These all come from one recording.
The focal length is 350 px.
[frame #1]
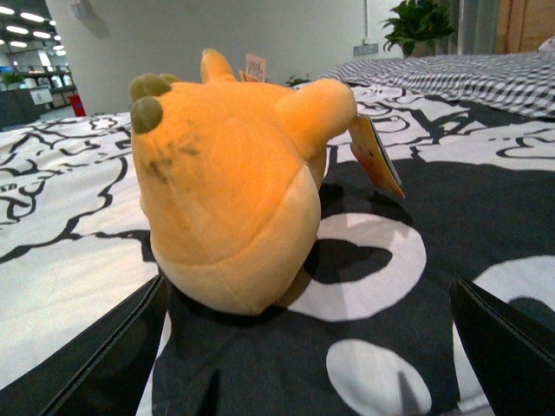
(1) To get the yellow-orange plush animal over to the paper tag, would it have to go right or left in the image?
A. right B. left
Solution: A
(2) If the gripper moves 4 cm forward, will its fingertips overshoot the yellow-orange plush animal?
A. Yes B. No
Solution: B
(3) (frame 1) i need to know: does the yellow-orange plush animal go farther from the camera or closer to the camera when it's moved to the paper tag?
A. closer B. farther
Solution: B
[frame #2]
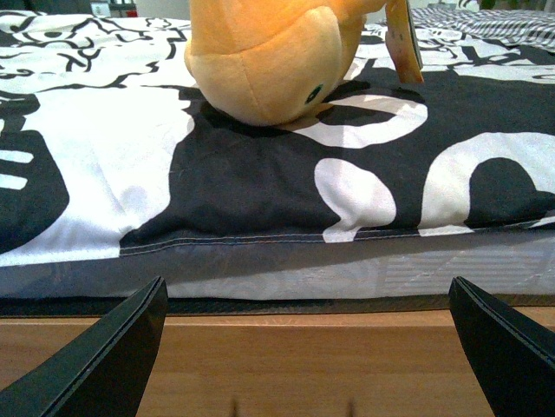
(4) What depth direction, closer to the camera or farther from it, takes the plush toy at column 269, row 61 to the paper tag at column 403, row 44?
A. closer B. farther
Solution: B
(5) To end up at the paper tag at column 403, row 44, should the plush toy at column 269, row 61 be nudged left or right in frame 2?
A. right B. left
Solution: A
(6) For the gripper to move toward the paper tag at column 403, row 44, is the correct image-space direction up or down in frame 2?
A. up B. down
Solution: A
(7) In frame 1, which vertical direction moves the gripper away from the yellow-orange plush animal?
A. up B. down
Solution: B
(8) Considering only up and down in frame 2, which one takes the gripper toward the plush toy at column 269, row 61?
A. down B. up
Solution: B
